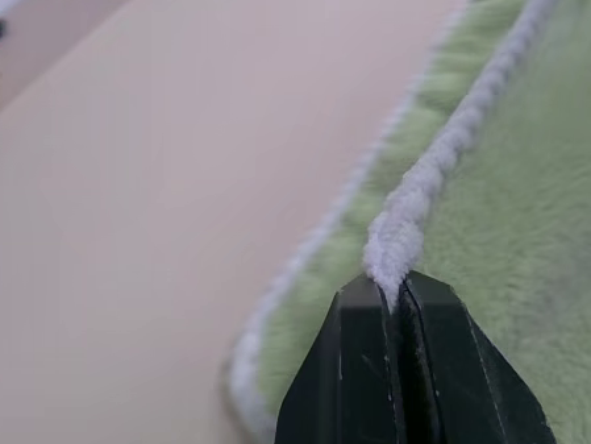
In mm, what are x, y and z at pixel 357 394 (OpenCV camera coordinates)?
(8, 21, 62)

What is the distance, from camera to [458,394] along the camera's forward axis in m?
0.06

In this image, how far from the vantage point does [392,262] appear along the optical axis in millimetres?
96

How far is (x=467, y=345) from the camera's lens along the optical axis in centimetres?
6.8

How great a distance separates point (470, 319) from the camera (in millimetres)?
73

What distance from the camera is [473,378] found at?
0.06 meters

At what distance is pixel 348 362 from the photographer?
0.217 ft

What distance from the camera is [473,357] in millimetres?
66

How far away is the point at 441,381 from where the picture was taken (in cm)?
6.3

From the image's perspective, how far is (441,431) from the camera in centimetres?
5.8
